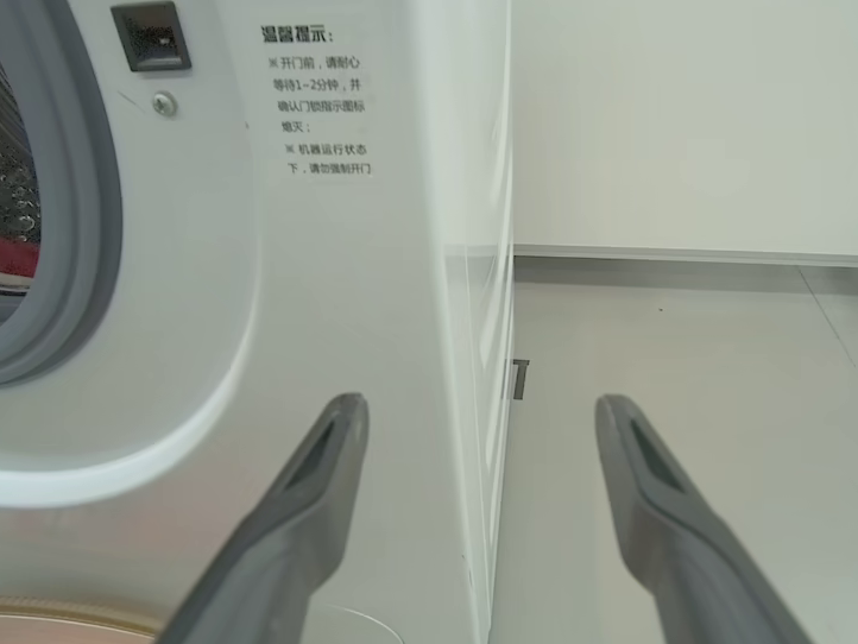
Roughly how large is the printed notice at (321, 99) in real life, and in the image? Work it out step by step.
Physical size ≈ 3.6 cm
Endpoints: (262, 103), (373, 97)
Size in pixels = √((373 − 262)² + (103 − 97)²) = 111 px
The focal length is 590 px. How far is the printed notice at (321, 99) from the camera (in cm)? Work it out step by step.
Depth = focal length × physical size ÷ size in pixels = 590 × 3.6 ÷ 111 = 19.1 cm
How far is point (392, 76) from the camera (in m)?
0.180
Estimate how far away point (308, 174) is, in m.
0.201
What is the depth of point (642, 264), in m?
1.002
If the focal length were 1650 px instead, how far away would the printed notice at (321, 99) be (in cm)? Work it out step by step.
Depth = focal length × physical size ÷ size in pixels = 1650 × 3.6 ÷ 111 = 53.5 cm
